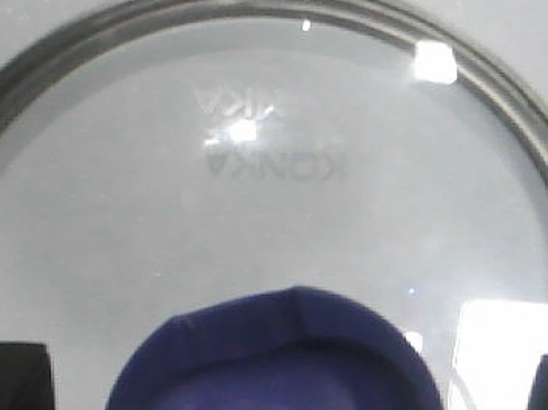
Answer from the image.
Which sits closer to the camera, the surface at 348,346 or the surface at 457,359, in this frame?

the surface at 348,346

Which is farther out, the surface at 36,145 or the surface at 223,387?

the surface at 36,145

Estimate how far from the lens the surface at 334,253 is. Give it in inches.

about 7.3 inches

Find the distance between the surface at 493,307 and the camera. Give it in inches.

about 7.5 inches

how far away is the surface at 238,265 from the camera in this shot
Give it in inches.

about 7.3 inches

I need the actual distance from the surface at 457,359 to the surface at 223,387, not the on-screen one. Give it in inches.

about 3.1 inches

